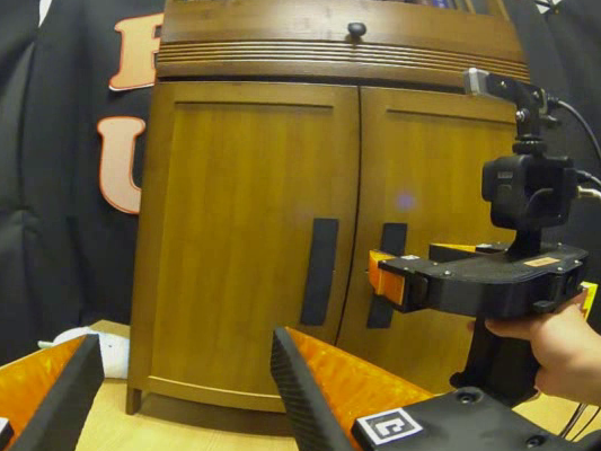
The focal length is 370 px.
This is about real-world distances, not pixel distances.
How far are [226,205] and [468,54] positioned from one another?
1.432 ft

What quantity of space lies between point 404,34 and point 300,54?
16.4 cm

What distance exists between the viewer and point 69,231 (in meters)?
0.996

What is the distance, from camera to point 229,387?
493 mm

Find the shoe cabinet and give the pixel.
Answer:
[328, 237]

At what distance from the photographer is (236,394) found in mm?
492

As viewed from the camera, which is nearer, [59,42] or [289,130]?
[289,130]

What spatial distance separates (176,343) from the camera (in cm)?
48.3

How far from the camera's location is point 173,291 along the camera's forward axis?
0.471 metres

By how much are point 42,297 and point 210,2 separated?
108.0 cm

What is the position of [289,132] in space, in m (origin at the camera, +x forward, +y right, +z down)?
(0.454, -0.011, -0.135)

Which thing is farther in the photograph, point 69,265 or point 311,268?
point 69,265

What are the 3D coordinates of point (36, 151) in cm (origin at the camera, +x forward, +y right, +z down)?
(88.9, -82.0, -25.0)

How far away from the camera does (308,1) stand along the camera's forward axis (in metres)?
0.448

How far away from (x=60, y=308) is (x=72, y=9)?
125.1cm

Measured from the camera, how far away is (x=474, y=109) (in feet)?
1.474

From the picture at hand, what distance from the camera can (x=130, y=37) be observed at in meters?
0.897
